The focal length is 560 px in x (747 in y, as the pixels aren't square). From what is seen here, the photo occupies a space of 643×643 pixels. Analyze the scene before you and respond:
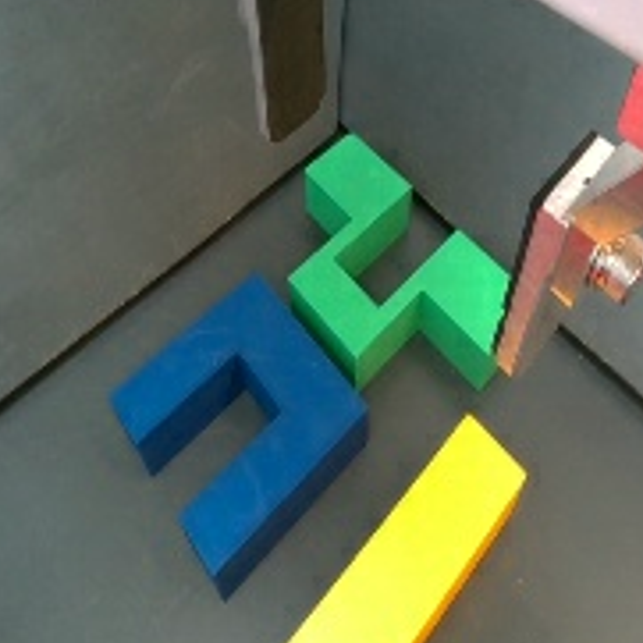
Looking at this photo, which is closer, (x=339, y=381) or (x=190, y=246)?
(x=339, y=381)

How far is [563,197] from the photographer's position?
105 millimetres

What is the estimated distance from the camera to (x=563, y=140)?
13.47 inches

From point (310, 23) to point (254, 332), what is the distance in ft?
0.660

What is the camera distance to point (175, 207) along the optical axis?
1.241ft

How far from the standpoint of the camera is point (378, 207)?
363 mm

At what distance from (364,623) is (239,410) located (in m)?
0.130

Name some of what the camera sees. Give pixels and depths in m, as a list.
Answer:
- green block [353,293]: 0.331 m

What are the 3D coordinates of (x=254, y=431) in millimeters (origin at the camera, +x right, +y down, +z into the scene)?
(-39, 48, 327)

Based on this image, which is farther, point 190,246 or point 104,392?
point 190,246

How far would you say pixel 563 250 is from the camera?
10.5 centimetres

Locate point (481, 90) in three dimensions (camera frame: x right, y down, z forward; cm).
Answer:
(11.0, -11.9, 37.4)

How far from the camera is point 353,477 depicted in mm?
310

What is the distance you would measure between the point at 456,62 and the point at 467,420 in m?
0.205

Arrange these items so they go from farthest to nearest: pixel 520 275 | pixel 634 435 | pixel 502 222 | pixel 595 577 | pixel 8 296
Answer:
pixel 502 222 > pixel 8 296 > pixel 634 435 > pixel 595 577 > pixel 520 275

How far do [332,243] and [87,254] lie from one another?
0.152m

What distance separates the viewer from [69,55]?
0.344 m

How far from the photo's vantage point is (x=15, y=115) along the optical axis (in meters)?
0.333
